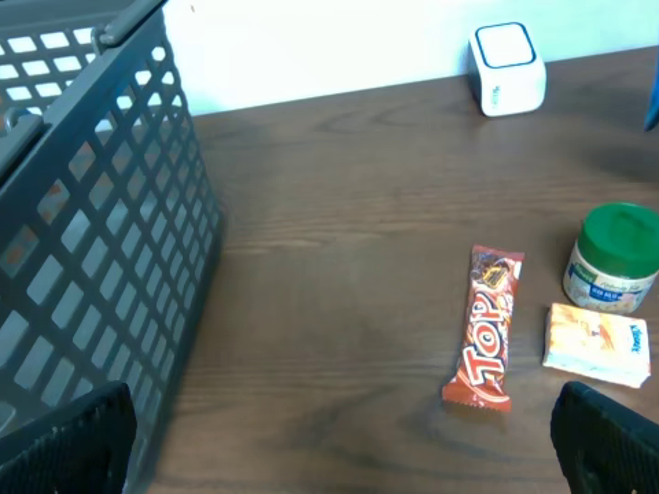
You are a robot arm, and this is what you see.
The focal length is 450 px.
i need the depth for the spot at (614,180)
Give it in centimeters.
51.3 cm
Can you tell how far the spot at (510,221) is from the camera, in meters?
0.498 m
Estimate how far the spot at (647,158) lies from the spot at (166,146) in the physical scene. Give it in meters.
0.545 m
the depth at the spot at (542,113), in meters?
0.623 m
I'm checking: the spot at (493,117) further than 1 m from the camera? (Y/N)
N
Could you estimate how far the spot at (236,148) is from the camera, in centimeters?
68.9 cm
